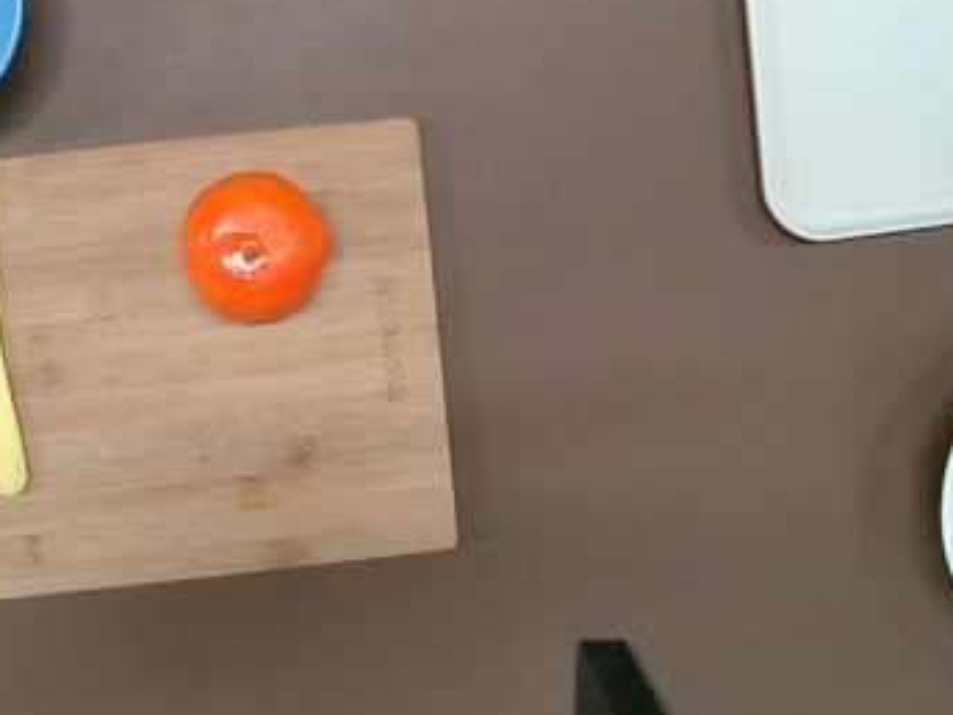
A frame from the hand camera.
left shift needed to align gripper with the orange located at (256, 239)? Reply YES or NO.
YES.
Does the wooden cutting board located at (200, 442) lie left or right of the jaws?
Left.
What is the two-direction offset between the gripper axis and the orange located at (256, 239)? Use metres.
Left 0.026 m and up 0.040 m.
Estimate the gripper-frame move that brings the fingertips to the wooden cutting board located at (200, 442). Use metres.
Left 0.060 m, down 0.073 m and forward 0.411 m.
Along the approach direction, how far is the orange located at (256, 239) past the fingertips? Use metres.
0.357 m.
